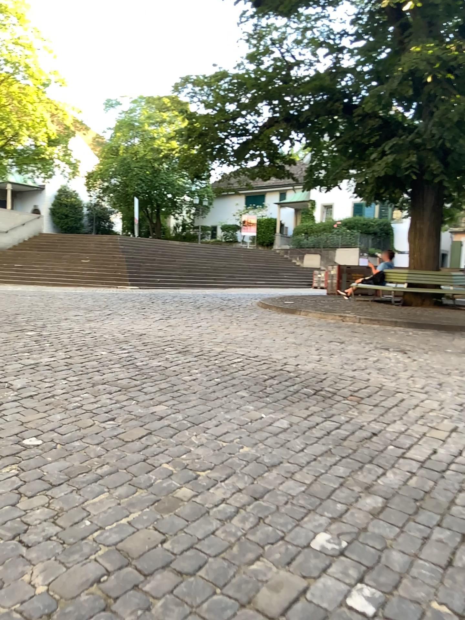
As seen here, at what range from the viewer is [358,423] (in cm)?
364

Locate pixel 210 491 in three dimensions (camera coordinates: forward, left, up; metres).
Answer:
(2.60, 0.11, -0.96)

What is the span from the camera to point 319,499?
2.58m

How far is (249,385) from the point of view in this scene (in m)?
4.48

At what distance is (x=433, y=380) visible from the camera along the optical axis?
4.85m

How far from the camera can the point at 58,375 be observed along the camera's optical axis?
453cm

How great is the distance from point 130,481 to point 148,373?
2.10 meters

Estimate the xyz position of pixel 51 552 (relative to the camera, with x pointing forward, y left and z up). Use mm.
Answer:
(2061, 727, -1002)

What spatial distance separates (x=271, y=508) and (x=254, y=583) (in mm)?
546

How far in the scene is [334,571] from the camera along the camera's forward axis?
2.04m

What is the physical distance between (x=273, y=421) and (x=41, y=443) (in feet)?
5.05

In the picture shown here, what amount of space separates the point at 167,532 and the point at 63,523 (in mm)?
466

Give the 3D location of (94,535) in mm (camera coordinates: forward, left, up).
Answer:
(2184, 584, -989)

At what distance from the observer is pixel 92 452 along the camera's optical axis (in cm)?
298

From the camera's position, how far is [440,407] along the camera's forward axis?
4098mm

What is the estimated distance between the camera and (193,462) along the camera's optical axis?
2.92m

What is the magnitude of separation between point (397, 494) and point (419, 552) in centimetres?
48
